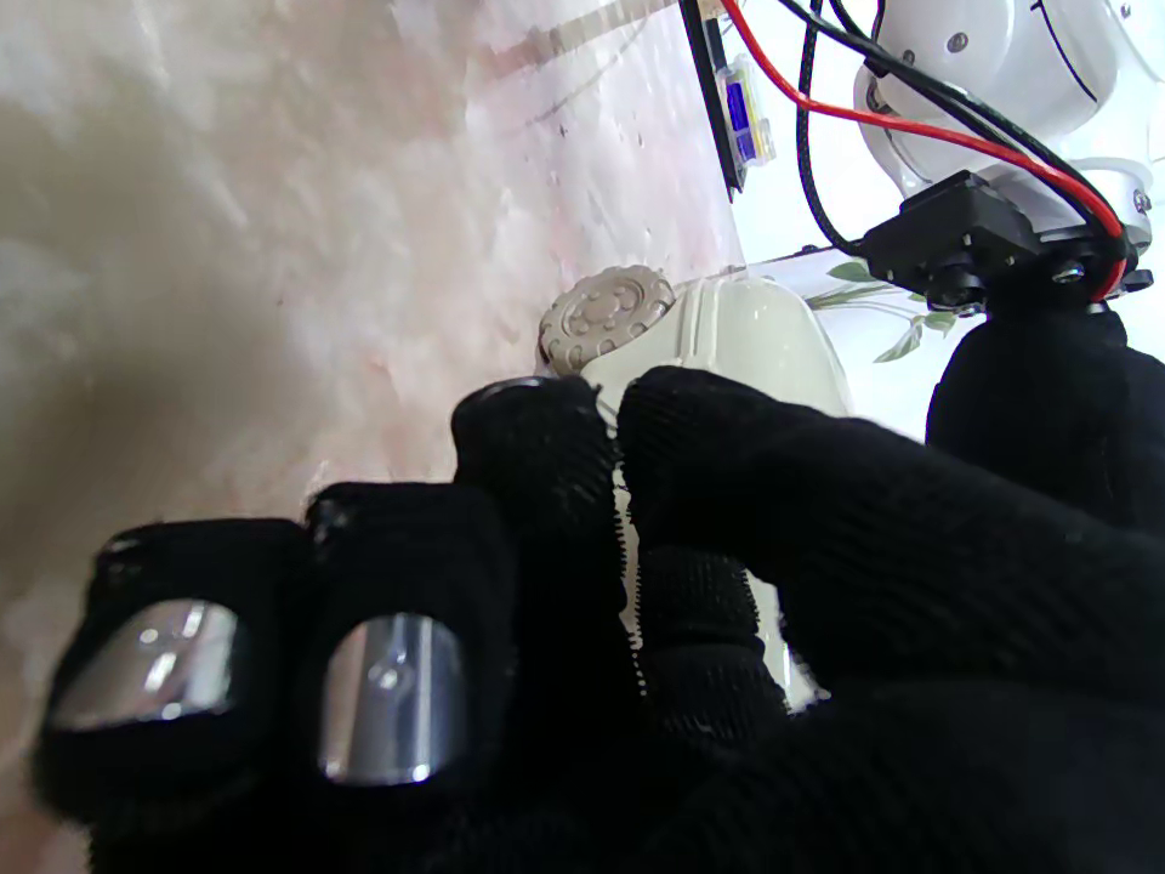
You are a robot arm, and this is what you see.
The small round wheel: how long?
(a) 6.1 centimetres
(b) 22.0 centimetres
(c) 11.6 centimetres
a

